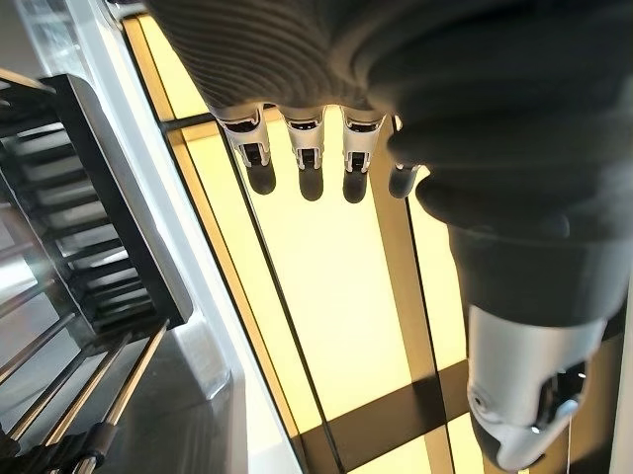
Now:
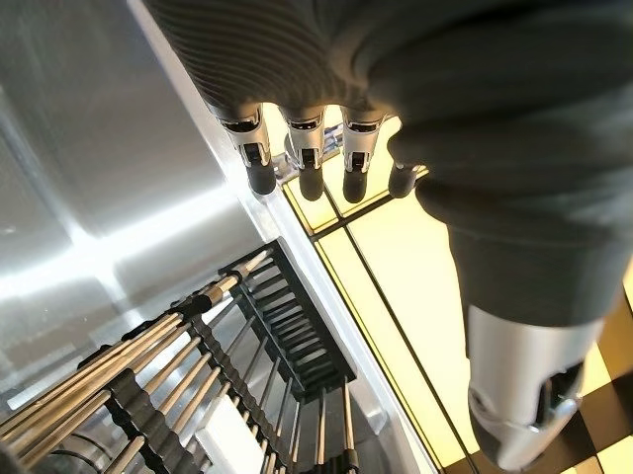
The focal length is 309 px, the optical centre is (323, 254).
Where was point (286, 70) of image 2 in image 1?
on the gripper
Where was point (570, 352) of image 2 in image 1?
on the gripper
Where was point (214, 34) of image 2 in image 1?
on the gripper
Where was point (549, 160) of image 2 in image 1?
on the gripper
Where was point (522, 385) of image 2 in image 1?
on the gripper
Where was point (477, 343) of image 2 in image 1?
on the gripper
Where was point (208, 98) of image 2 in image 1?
on the gripper
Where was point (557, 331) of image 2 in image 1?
on the gripper
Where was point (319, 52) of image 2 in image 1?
on the gripper
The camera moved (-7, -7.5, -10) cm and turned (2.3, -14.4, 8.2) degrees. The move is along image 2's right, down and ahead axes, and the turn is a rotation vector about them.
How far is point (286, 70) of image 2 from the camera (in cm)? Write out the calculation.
In image 1: it moves with the camera, so can't triangulate
Depth: about 7.5 cm
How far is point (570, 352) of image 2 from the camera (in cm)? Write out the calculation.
In image 1: it moves with the camera, so can't triangulate
Depth: about 6.8 cm
